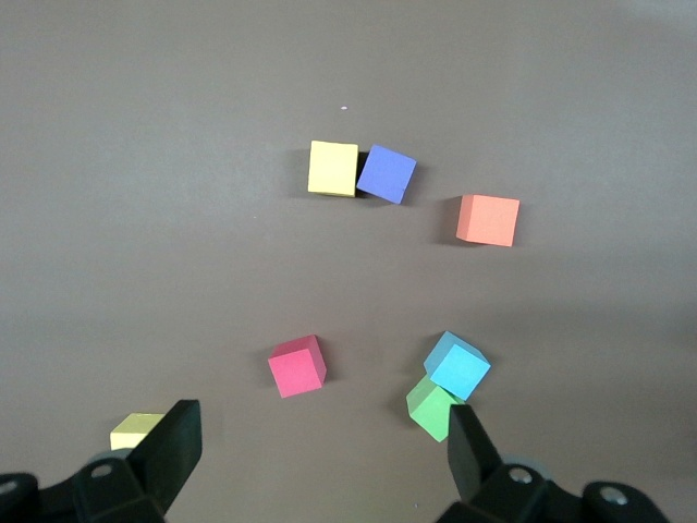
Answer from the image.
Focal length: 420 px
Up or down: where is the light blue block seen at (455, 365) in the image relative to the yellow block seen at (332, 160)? Down
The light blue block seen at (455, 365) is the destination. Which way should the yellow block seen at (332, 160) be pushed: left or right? Right
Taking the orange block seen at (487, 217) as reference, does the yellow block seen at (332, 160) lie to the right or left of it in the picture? Left
